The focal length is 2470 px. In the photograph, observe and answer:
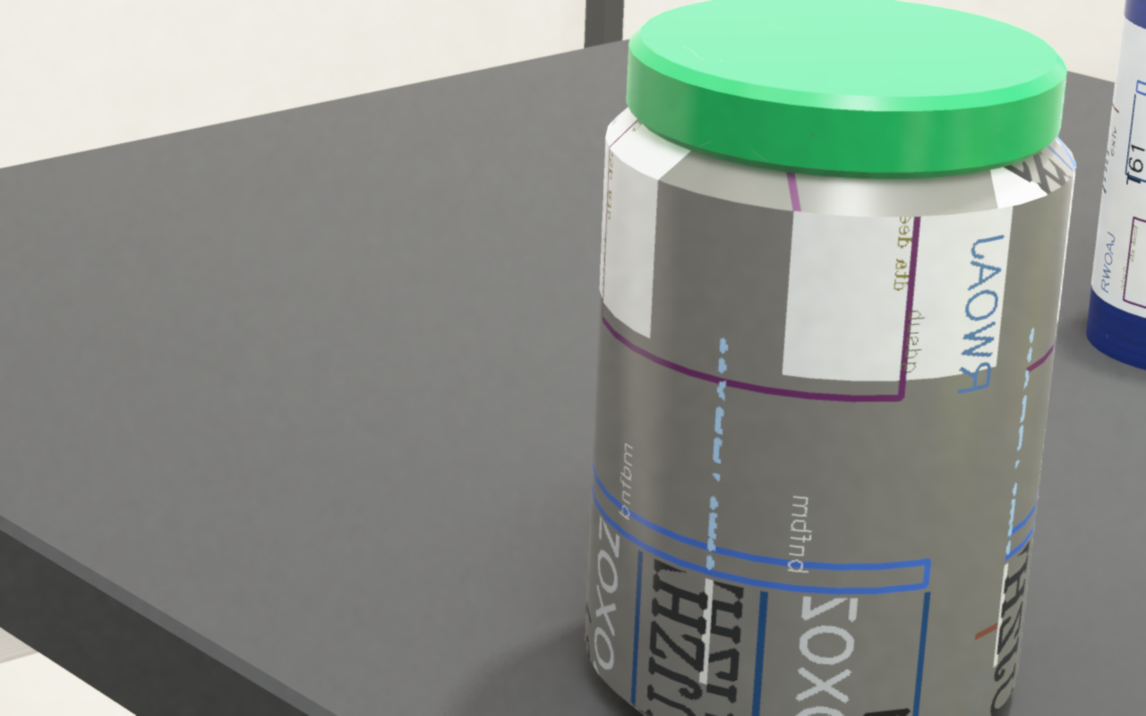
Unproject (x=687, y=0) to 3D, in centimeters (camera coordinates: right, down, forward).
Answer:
(16.6, -52.1, 359.2)

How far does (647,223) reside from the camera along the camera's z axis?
0.448 m

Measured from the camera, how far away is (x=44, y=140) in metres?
3.022

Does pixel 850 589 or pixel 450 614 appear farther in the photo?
pixel 450 614

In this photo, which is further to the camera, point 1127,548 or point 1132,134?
point 1132,134

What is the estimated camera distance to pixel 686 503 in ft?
1.500

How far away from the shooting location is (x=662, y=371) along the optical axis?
0.453 m

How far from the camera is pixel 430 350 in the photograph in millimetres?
673

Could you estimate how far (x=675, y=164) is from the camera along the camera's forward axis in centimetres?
44.3

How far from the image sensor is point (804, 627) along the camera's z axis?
0.456 metres

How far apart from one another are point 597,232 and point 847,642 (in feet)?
1.090

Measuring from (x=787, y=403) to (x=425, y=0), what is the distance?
291.7 cm

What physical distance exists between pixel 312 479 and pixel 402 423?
0.041 metres

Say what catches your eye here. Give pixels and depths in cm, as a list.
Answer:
- jar (824, 358): 43.7 cm

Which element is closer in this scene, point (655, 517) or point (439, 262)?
point (655, 517)

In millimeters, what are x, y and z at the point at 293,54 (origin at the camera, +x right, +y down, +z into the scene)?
(-364, -395, 3205)

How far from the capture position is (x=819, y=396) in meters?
0.440

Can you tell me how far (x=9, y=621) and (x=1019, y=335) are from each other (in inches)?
9.93
